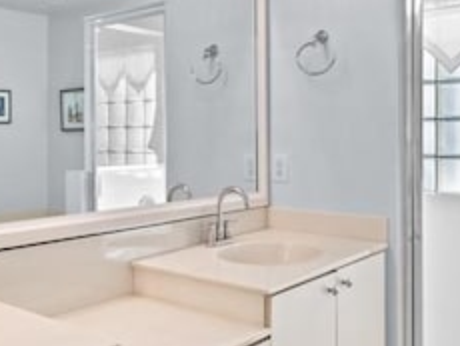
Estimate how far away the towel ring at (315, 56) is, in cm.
236.9
